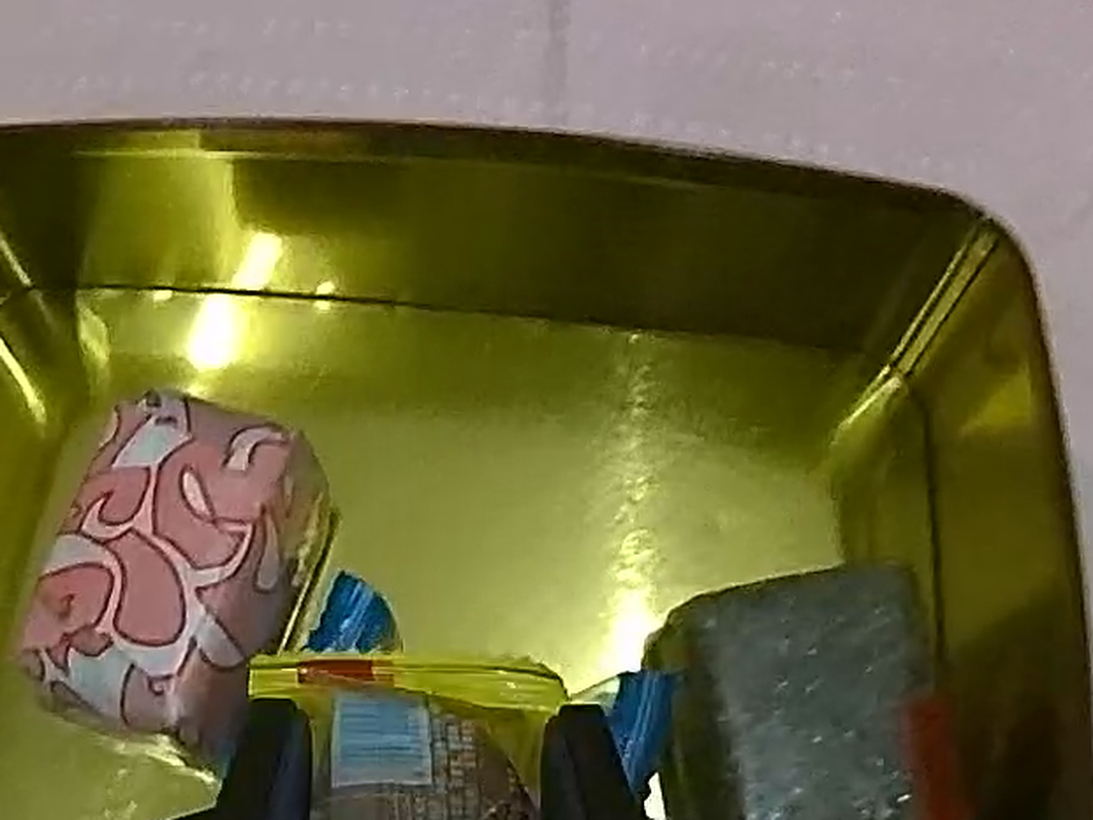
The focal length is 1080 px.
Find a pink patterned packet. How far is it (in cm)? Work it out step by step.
Pixel: (169, 562)
Edges: (102, 731), (253, 413)
Apparent size = sqrt((253 - 102)**2 + (731 - 413)**2) = 352 px
Physical size ~ 5.1 cm
Distance from the camera = focal length * physical size / apparent size = 1080 * 5.1 / 352 = 15.6 cm
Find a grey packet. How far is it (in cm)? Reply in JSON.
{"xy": [829, 773], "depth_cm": 12.8}
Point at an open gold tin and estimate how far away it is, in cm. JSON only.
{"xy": [997, 351], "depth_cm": 14.0}
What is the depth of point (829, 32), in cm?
21.7
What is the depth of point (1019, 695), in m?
0.126
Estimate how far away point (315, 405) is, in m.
0.183
